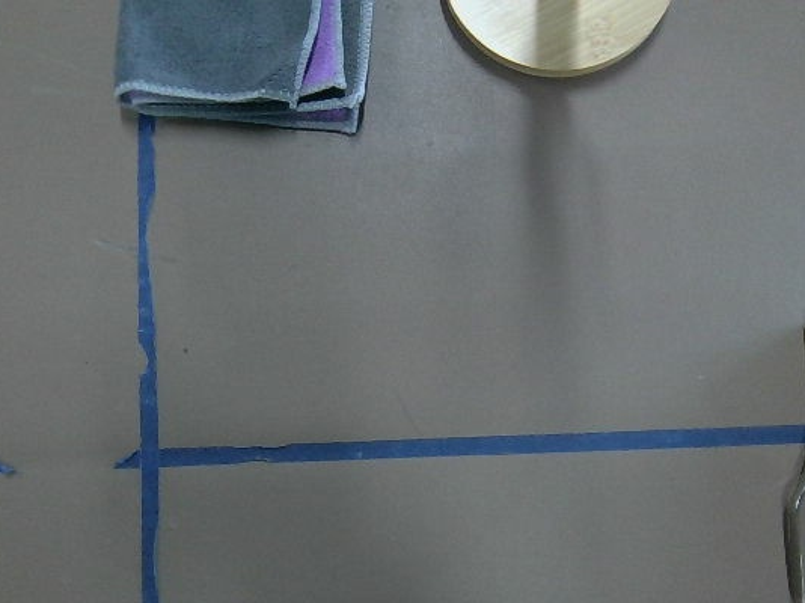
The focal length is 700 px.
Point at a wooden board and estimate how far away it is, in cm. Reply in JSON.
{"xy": [535, 36], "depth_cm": 37.2}
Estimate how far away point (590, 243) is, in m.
0.378
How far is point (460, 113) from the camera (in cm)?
38.2
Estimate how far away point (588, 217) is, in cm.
37.9
